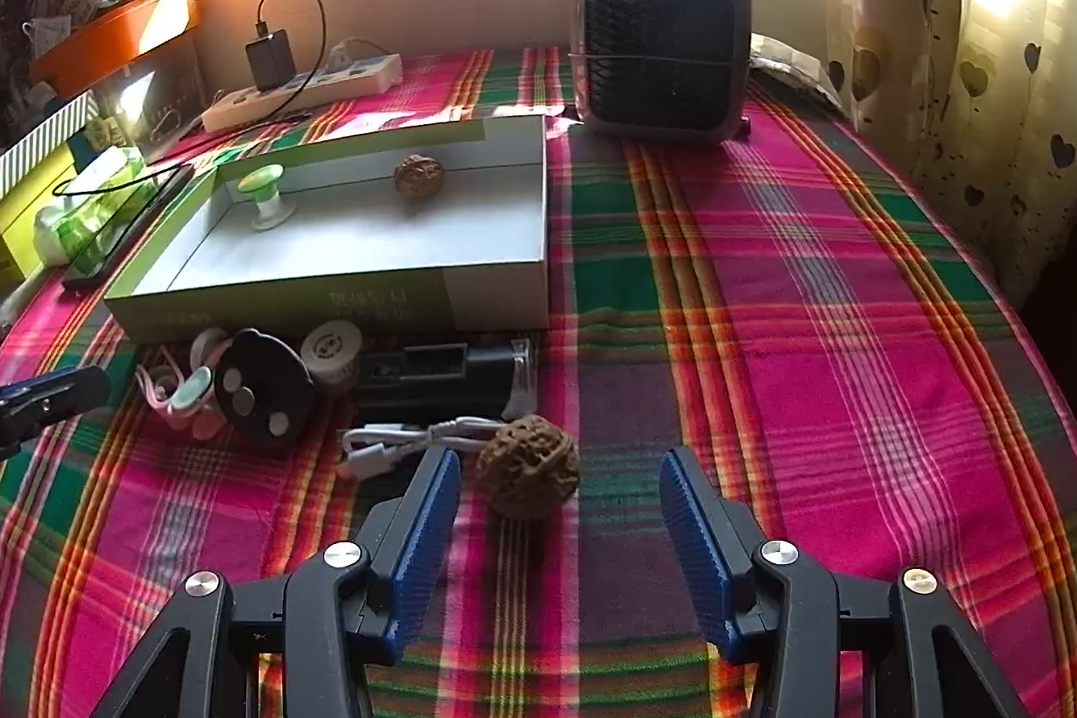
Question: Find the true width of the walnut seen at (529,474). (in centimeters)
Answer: 3.1 centimeters

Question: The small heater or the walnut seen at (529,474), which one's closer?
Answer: the walnut

